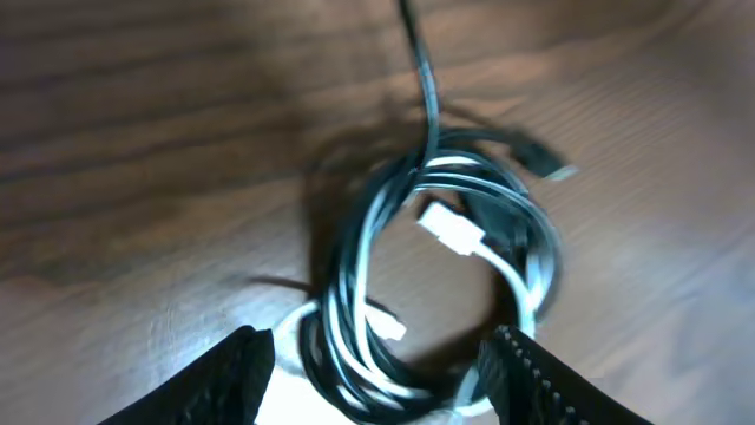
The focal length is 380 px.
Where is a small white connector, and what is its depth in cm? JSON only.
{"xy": [460, 235], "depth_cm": 17.0}
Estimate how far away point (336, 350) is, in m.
0.145
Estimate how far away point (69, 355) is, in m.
0.121
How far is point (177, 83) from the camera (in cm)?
13.0
